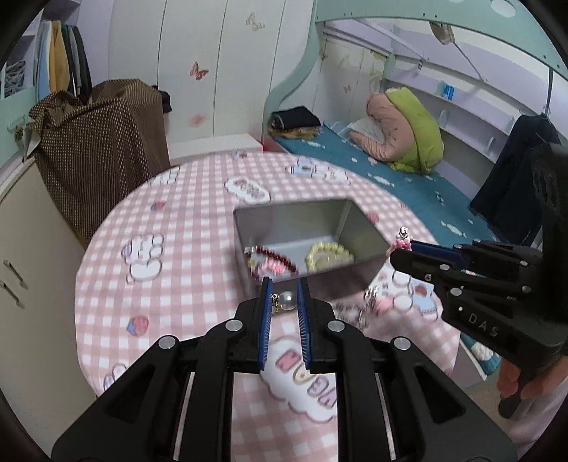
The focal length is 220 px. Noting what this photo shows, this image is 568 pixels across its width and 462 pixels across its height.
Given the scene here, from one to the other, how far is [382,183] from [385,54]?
1.459 m

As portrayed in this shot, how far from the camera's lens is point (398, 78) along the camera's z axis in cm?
146.1

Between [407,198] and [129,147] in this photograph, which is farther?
[407,198]

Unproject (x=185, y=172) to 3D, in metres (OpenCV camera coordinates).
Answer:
(-0.196, -0.110, 0.390)

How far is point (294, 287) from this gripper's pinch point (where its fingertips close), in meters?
0.051

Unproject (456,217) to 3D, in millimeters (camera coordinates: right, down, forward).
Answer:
(997, -66, 977)

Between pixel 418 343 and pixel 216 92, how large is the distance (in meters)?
1.567

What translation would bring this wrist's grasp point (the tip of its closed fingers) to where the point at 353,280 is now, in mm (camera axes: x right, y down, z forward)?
(68, 16, 75)

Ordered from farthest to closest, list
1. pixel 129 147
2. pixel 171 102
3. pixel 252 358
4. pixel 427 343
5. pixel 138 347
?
pixel 171 102 → pixel 129 147 → pixel 427 343 → pixel 138 347 → pixel 252 358

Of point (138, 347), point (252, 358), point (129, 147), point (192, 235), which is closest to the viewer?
point (252, 358)

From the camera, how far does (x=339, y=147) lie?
4.574 ft

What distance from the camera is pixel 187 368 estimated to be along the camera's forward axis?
0.203ft

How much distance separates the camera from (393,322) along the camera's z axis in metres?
0.208

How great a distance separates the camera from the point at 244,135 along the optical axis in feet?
4.795

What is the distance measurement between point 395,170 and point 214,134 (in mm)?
1271

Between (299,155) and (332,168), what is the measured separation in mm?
778

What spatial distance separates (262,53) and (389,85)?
1222 millimetres

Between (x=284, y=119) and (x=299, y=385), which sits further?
(x=284, y=119)

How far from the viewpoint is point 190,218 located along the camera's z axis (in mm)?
296

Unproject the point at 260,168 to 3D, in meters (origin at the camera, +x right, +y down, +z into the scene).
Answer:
(-0.049, -0.122, 0.430)

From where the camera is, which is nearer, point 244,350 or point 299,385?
point 244,350

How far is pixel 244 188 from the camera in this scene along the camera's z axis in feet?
1.214

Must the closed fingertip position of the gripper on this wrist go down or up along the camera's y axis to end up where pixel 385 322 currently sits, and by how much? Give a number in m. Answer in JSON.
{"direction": "down", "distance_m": 0.069}

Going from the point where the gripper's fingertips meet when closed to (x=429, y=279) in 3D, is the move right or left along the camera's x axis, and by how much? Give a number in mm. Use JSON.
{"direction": "right", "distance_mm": 94}

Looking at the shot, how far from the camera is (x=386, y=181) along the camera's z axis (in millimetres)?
1124

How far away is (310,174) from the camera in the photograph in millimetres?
436

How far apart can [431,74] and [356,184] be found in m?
1.765
